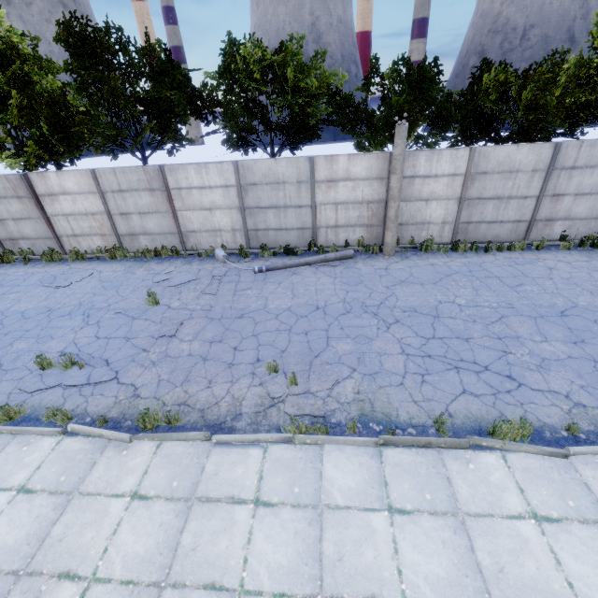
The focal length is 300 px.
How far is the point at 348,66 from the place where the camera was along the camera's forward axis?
209 ft

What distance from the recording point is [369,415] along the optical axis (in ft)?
19.0

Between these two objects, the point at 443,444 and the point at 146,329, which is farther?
the point at 146,329

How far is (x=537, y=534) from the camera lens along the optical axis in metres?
4.04

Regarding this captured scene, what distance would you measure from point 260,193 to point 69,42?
10727 millimetres

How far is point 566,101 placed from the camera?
1234 centimetres

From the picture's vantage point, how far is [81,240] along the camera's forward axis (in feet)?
46.2

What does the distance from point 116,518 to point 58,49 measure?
9873cm

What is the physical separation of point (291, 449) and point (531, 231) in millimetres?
13066

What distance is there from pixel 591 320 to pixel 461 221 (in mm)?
5880

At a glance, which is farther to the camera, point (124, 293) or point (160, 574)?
point (124, 293)

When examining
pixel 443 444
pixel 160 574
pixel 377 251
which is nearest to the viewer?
pixel 160 574

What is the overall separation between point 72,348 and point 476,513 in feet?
31.8

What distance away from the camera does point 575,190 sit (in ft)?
37.7

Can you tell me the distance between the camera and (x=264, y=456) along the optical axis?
205 inches

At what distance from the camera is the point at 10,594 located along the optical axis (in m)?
3.84

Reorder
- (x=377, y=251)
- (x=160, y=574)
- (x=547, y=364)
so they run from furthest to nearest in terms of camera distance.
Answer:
(x=377, y=251) → (x=547, y=364) → (x=160, y=574)

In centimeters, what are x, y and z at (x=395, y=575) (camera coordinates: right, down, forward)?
(122, 349, 378)

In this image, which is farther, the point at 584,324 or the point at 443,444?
the point at 584,324

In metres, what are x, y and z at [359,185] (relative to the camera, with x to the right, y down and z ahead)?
(2.40, -4.52, 11.90)

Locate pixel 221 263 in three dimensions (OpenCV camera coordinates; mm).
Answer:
(-3223, -1465, 12500)

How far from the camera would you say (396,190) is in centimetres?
1079

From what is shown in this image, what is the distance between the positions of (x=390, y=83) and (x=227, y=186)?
28.5ft
